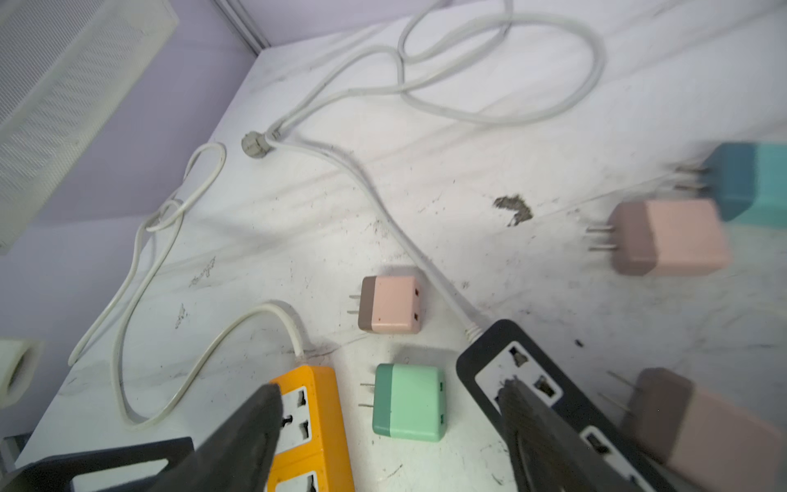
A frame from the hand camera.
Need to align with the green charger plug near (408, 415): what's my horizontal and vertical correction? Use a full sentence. The end effector points straight at the green charger plug near (408, 415) after shifting 1.5 cm to the right and 8.8 cm down.
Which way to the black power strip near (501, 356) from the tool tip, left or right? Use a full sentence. Aligning the TCP with the black power strip near (501, 356) requires a shift to the right.
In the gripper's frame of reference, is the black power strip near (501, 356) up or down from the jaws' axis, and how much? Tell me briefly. It's 4.9 cm down.
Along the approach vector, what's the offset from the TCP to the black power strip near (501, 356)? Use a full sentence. In the pointing direction, the distance still to close between the jaws and the black power strip near (501, 356) is 5.8 cm.
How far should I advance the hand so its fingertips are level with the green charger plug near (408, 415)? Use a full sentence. The approach depth from the fingertips to the green charger plug near (408, 415) is about 4.9 cm.
